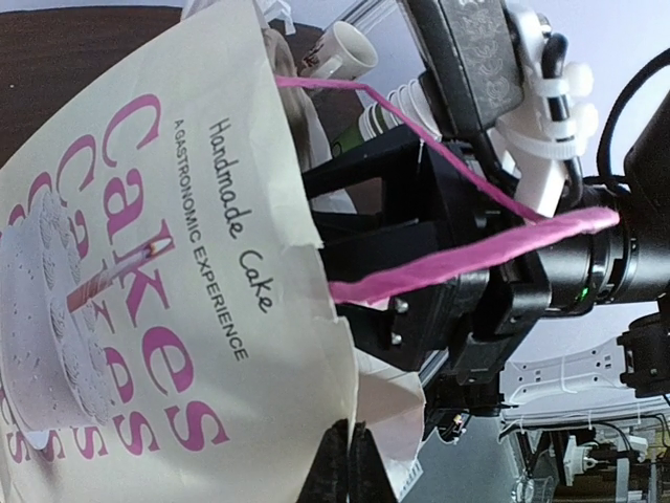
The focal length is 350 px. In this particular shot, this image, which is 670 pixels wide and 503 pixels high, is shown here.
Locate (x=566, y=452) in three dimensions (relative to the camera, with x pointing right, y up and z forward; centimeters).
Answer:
(84.1, -72.1, 101.9)

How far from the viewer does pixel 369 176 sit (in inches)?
5.61

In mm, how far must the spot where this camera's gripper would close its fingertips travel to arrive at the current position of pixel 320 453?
20

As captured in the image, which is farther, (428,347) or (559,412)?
(559,412)

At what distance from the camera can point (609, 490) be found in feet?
5.88

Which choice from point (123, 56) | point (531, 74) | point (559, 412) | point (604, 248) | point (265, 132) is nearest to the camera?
point (531, 74)

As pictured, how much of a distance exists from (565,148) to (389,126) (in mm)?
395

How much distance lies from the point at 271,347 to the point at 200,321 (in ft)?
0.08

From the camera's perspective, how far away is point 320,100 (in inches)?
21.41

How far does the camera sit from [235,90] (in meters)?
0.09

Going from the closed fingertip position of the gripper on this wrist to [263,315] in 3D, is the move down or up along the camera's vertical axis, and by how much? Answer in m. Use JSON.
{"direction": "up", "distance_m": 0.038}

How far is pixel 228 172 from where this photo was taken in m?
0.09

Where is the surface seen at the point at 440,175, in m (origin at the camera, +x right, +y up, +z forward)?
(0.033, 0.030, 0.116)

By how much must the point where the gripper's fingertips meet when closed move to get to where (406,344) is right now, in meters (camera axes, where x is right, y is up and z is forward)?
(0.021, 0.023, 0.029)

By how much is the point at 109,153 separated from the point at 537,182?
0.466ft

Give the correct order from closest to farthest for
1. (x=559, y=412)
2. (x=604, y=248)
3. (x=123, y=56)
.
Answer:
(x=604, y=248)
(x=123, y=56)
(x=559, y=412)

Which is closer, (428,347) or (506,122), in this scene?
(506,122)

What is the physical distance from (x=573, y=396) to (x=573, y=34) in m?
0.73

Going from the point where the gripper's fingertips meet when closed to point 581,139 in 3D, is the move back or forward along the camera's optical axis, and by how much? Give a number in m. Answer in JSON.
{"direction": "back", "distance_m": 0.020}

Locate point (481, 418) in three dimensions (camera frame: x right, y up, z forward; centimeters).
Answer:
(29.2, -33.6, 66.8)

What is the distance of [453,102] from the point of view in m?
0.08

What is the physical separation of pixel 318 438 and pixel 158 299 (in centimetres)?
6.4

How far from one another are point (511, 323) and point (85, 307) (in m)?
0.15

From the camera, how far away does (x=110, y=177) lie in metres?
0.10

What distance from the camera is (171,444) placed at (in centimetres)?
10.3

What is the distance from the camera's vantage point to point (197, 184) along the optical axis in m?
0.10

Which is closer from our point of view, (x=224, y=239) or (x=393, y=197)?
(x=224, y=239)
